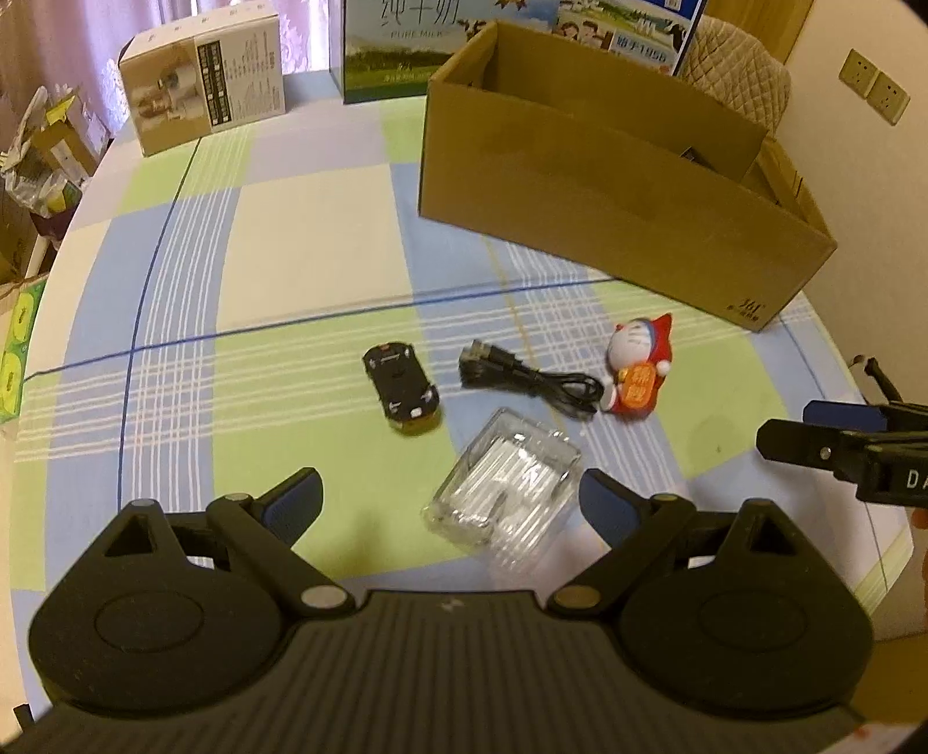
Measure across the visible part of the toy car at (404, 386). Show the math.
Physical size ≈ 3.2 cm
Edges: (378, 398), (427, 376)
Apparent size = √((427 - 378)² + (398 - 376)²) = 54 px
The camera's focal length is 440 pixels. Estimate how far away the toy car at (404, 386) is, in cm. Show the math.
Distance from the camera = focal length · physical size / apparent size = 440 · 3.2 / 54 = 26.1 cm
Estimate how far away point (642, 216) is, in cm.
28.6
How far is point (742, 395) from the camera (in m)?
0.307
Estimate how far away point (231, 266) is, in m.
0.309
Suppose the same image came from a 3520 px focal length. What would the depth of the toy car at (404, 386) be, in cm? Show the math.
Distance from the camera = focal length · physical size / apparent size = 3520 · 3.2 / 54 = 208.6 cm
